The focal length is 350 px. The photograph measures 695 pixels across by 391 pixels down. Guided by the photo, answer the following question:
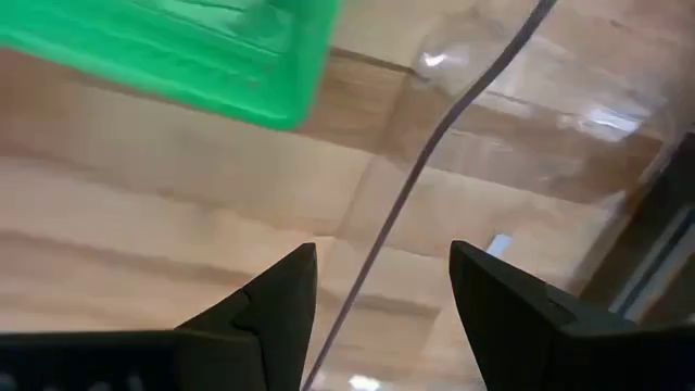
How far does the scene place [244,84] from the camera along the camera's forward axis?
0.517 feet

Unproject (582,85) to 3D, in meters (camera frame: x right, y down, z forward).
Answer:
(0.110, -0.053, 0.169)

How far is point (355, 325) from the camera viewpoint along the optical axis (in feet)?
0.745

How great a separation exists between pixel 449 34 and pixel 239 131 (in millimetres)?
107

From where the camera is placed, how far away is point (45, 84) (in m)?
0.157

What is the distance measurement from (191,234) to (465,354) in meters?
0.195

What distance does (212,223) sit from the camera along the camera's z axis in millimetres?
190

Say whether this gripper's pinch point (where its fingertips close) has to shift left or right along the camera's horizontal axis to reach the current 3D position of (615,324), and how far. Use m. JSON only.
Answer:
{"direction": "right", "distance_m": 0.034}

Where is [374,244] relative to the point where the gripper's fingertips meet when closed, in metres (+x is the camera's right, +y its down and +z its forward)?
(0.001, 0.010, 0.092)

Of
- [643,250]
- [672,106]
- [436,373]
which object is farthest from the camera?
[436,373]

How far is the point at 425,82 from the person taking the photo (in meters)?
0.165

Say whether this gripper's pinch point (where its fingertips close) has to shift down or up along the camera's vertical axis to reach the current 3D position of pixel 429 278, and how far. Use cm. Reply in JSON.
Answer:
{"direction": "down", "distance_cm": 3.2}

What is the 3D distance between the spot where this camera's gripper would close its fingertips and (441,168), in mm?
88

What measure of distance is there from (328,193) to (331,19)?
8.3 centimetres

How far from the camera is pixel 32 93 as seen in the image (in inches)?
6.23

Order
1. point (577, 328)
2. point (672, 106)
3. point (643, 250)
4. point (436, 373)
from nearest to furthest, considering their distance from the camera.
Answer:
point (577, 328)
point (672, 106)
point (643, 250)
point (436, 373)

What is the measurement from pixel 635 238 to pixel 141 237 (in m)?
0.284

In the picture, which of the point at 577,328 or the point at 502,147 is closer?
the point at 577,328

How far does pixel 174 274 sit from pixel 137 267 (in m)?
0.020

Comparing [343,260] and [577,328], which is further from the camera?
[343,260]

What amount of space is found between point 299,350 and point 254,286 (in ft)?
0.067

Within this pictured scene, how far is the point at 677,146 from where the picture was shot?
0.184m

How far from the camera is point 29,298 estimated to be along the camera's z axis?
20.7 centimetres

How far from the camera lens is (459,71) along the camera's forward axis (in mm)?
163

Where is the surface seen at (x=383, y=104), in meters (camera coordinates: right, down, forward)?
(0.014, -0.043, 0.168)

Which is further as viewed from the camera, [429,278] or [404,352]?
[404,352]

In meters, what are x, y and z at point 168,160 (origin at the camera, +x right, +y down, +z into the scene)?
(-0.092, -0.018, 0.174)
